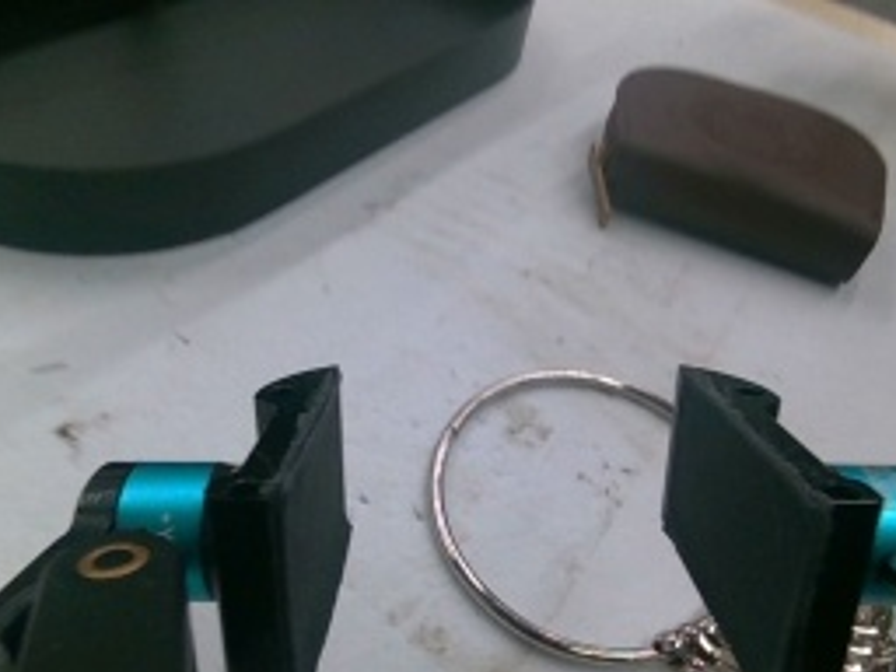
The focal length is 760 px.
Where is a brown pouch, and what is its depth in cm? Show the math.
Pixel: (726, 162)
Edges: (608, 136), (885, 211)
Span in the image = sqrt((885 - 608)^2 + (211 - 136)^2) = 287 px
Real span: about 10.1 cm
Depth = focal length * real span / span in the image = 760 * 10.1 / 287 = 26.7 cm
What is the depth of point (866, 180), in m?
0.279
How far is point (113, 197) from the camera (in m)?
0.213
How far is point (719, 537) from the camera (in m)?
0.097
